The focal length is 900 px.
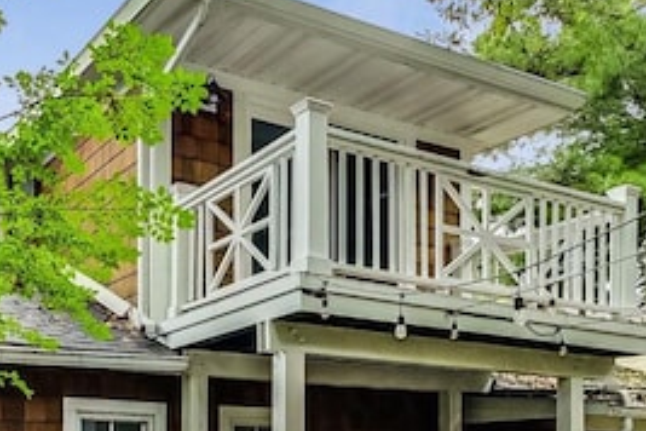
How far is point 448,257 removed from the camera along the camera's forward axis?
30.4ft

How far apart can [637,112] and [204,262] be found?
24.8 feet

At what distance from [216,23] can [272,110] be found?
1359 mm

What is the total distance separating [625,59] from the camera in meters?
12.1

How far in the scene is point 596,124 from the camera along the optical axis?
12631 millimetres

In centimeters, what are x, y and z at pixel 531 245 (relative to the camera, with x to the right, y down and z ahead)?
(162, 25, 717)

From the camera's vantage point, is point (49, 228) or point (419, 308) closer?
point (49, 228)

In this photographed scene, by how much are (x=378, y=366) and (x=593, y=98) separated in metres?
6.04

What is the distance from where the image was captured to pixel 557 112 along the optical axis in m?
9.37

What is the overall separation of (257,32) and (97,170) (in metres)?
2.30

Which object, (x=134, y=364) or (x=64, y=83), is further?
(x=134, y=364)

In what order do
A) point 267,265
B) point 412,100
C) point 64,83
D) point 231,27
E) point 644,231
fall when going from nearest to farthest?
point 64,83, point 267,265, point 231,27, point 412,100, point 644,231

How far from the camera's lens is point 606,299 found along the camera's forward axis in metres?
7.63

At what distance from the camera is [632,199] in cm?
758

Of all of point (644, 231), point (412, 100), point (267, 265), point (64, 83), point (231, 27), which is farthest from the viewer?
point (644, 231)

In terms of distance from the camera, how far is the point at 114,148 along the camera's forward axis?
8404 millimetres

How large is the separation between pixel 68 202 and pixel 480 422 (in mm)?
6396

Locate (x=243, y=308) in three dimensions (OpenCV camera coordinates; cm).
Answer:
(-57, 66, 626)

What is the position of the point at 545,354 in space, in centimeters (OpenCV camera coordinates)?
(181, 115, 738)

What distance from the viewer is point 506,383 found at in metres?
9.05

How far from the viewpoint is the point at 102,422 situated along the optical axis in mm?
6972

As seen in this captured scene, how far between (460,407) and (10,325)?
5.96 meters
